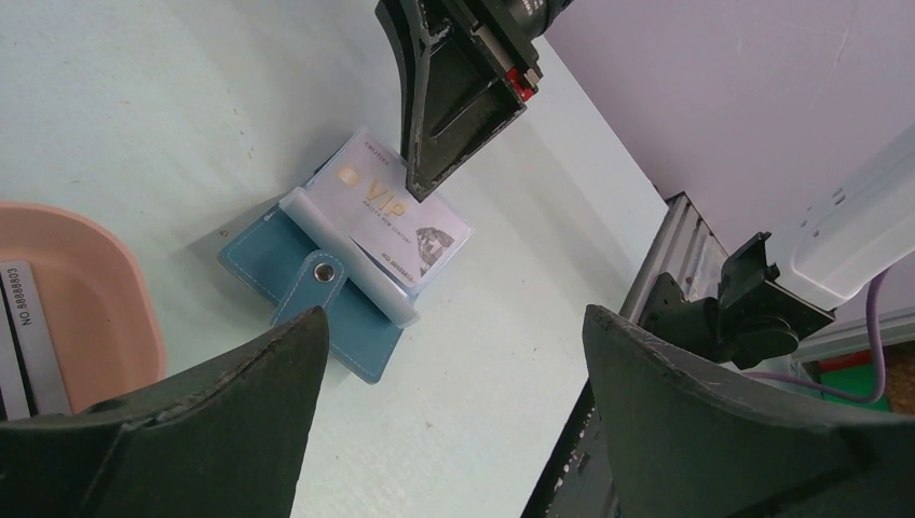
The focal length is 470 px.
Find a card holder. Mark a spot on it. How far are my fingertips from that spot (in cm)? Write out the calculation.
Where the fingertips would meet: pixel (454, 316), depth ≈ 14.9 cm
Card holder: pixel (271, 256), depth ≈ 24.0 cm
Forward = object depth - fingertip depth = 24.0 - 14.9 = 9.1 cm
Right of the fingertips ≈ -9.6 cm
Down from the fingertips ≈ -2.0 cm
Straight-line distance = sqrt(forward^2 + right^2 + down^2) = sqrt(9.1^2 + (-9.6)^2 + (-2.0)^2) = 13.4 cm
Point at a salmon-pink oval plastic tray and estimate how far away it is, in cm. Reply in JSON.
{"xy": [106, 335], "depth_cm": 19.9}
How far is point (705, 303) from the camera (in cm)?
43.0
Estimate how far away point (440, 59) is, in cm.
25.8
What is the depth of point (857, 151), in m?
0.565
